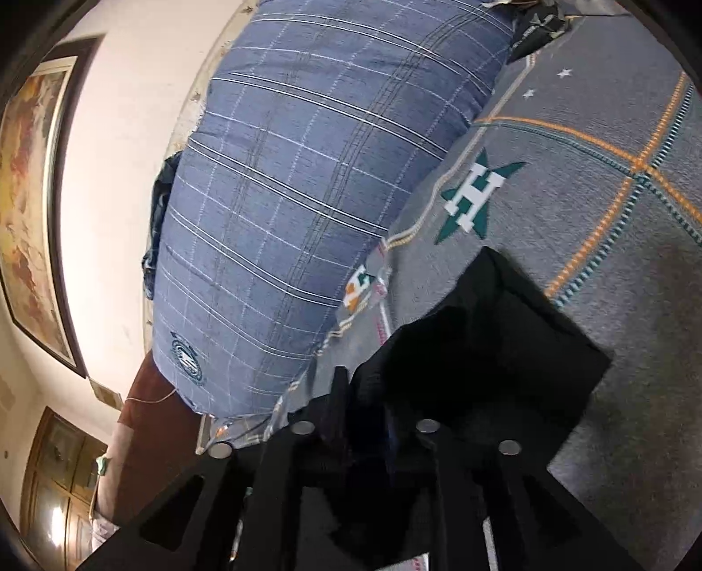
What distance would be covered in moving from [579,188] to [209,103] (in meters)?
0.566

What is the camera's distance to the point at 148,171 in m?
0.623

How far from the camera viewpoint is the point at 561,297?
0.109 metres

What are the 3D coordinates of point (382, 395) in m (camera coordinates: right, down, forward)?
(0.012, 0.041, 0.096)

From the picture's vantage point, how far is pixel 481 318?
133 mm

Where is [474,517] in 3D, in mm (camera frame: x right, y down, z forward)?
(26, 49, 38)

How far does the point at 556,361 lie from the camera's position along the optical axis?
9.2 centimetres

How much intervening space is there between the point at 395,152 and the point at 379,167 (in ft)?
0.106

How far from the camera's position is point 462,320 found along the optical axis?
13.9 cm

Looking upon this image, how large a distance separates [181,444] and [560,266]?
1.082m

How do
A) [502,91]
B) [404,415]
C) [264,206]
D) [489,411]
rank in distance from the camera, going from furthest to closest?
[264,206] > [502,91] > [489,411] > [404,415]

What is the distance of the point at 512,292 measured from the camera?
12.5cm

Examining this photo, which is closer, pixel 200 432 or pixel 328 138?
pixel 328 138

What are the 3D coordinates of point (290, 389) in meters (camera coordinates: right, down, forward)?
(-0.136, 0.229, 0.562)

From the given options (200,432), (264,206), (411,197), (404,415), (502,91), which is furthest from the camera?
(200,432)

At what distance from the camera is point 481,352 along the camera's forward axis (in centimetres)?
12.5

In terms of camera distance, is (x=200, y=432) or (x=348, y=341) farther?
(x=200, y=432)

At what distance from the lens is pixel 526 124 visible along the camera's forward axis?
0.549 ft

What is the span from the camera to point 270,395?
2.032 ft

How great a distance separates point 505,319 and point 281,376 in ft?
1.803

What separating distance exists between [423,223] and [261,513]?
0.924 ft

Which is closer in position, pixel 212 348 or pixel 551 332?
pixel 551 332
